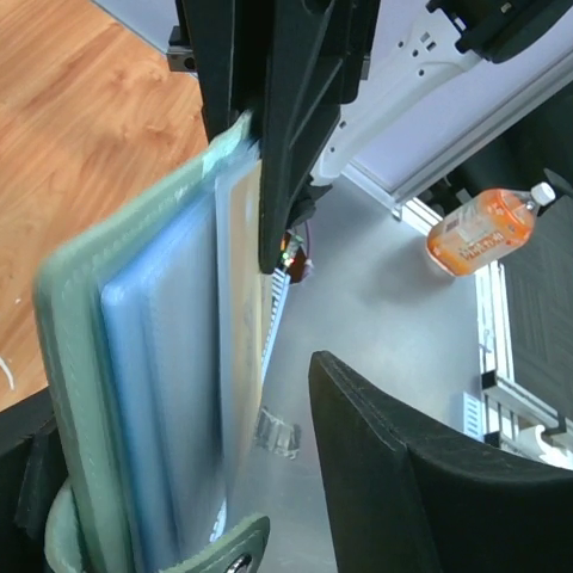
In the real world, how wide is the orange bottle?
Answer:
About 10.7 centimetres.
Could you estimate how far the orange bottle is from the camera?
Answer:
The depth is 82.8 centimetres.
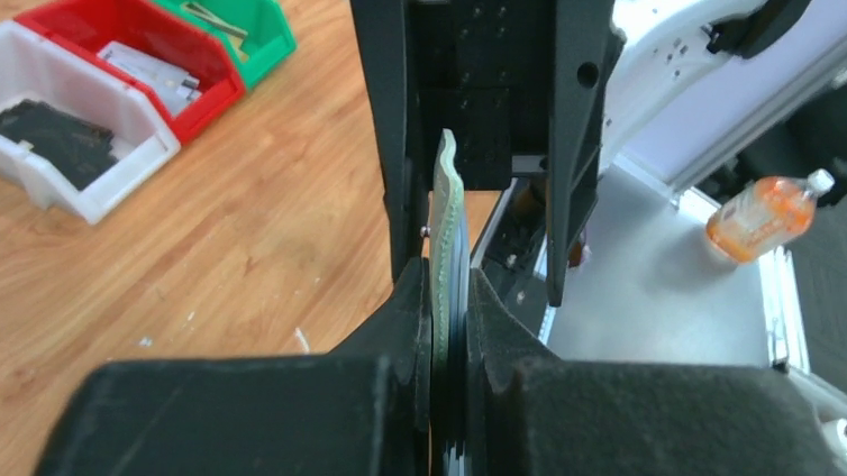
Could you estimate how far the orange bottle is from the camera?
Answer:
The depth is 78.0 centimetres.
